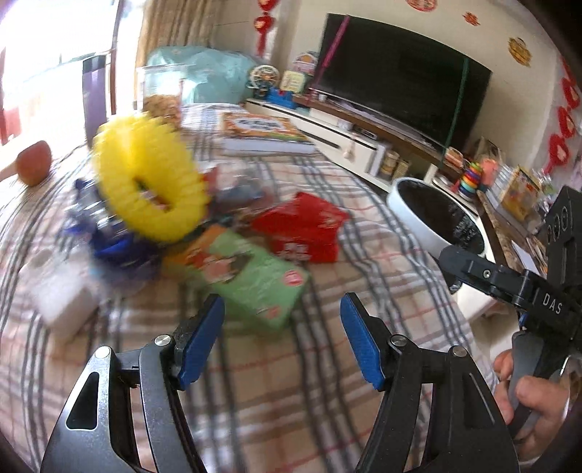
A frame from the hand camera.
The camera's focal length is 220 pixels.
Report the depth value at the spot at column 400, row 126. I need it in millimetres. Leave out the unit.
1221
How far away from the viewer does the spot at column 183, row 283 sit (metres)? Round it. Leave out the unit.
0.16
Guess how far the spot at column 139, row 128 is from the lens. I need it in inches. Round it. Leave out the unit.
4
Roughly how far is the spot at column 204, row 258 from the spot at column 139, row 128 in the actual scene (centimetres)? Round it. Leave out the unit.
10
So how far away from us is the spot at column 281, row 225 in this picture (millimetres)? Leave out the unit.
185
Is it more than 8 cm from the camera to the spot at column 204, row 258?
Yes.
